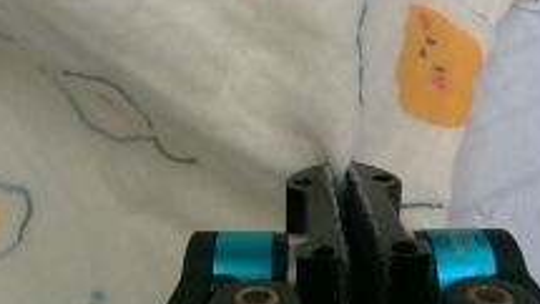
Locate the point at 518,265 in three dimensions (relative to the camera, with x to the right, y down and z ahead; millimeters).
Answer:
(36, 16, 76)

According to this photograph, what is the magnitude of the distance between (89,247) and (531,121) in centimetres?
12.4

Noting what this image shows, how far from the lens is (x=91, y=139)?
6.13 inches

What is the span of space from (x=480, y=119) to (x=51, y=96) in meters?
0.125

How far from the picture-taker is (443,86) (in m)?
0.144

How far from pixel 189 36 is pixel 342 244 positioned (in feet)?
0.268

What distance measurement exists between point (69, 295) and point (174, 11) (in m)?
0.075

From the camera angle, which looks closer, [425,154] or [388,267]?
[388,267]

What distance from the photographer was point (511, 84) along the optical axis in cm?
16.0

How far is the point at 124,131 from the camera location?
152mm

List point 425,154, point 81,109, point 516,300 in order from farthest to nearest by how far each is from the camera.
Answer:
point 81,109 → point 425,154 → point 516,300

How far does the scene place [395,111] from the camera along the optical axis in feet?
0.443

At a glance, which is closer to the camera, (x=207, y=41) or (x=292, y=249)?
(x=292, y=249)

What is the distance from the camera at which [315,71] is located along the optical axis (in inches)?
5.30

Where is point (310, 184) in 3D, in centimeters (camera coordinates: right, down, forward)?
(0.7, 0.6, 9.9)

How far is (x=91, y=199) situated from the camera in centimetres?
14.5

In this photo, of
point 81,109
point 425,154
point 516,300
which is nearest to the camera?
point 516,300

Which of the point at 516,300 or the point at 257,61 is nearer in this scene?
the point at 516,300

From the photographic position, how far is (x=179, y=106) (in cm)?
13.5

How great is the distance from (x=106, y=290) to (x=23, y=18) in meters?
0.079

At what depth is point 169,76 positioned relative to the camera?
0.137m

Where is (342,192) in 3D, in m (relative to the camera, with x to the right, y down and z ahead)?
(0.015, 0.008, 0.111)

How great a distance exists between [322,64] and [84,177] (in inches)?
2.81
